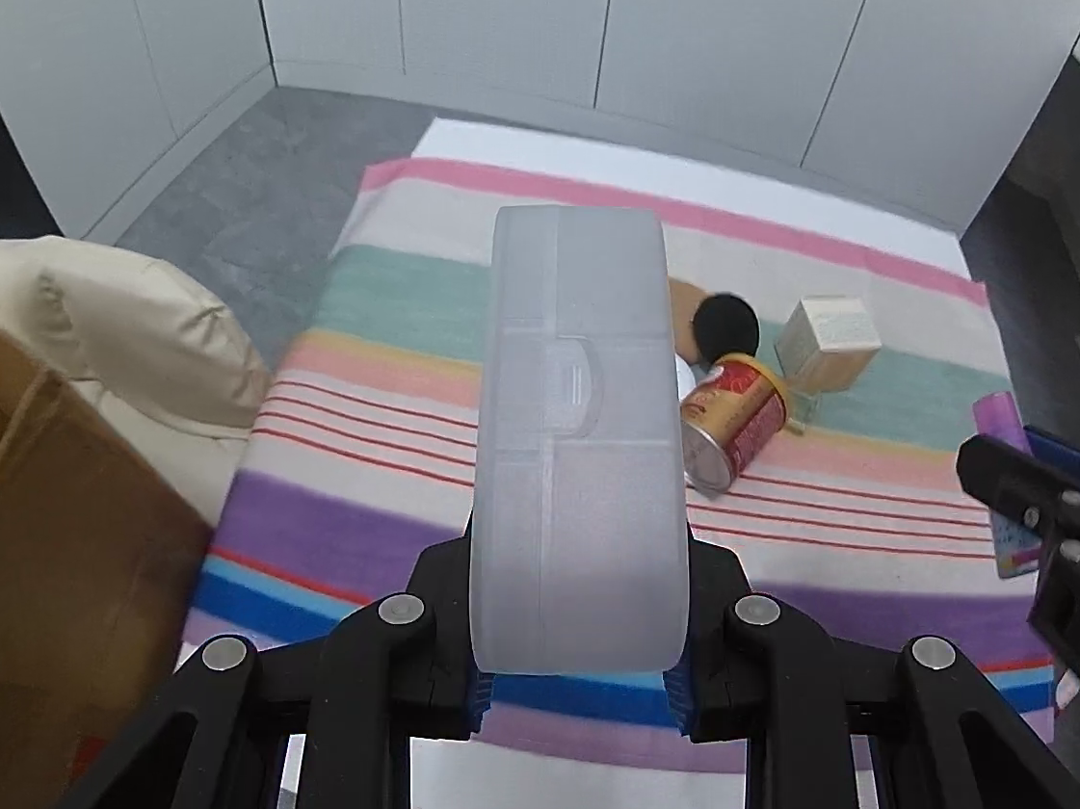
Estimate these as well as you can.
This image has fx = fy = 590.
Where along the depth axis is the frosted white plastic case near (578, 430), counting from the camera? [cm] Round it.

Depth: 8cm.

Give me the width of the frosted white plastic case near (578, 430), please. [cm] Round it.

3cm

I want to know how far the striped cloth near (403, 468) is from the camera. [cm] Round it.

Around 33cm.

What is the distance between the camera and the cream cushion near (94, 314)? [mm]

Estimated at 311mm.

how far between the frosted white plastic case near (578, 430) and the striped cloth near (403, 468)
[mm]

They're about 273mm apart.

